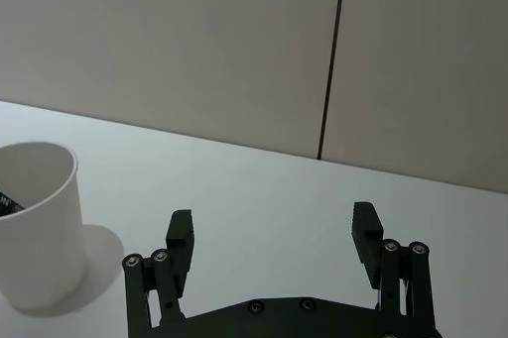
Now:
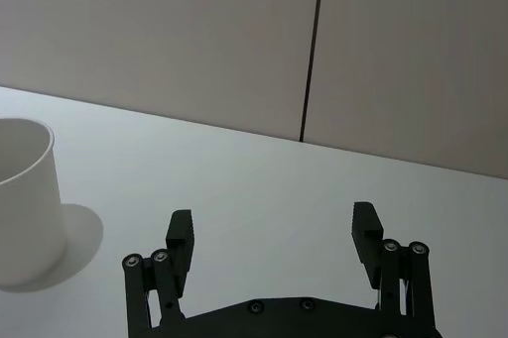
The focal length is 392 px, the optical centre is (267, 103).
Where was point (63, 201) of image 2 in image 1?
[84, 223]
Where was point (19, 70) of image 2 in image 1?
[41, 89]
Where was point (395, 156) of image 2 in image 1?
[416, 175]
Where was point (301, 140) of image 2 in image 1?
[319, 158]
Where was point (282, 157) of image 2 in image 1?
[301, 176]
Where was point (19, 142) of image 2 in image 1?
[43, 165]
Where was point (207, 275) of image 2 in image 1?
[228, 299]
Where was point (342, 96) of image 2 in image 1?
[362, 115]
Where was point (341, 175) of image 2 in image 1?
[362, 196]
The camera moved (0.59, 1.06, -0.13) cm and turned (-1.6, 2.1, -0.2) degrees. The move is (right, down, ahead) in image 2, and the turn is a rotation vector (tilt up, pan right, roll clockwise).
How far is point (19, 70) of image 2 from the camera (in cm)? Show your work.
Match in image 1: (41, 89)
Lens distortion: small
Without the rotation = (41, 89) rotated by (1.6, -2.1, 0.2) degrees = (21, 77)
Parallax in y = 77 - 70 = 7 px, too small to triangulate
Depth ≈ 60.2 cm
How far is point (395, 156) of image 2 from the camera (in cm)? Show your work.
Match in image 1: (416, 175)
Lens distortion: small
Without the rotation = (416, 175) rotated by (1.6, -2.1, 0.2) degrees = (399, 163)
Parallax in y = 163 - 156 = 7 px, too small to triangulate
Depth ≈ 52.9 cm
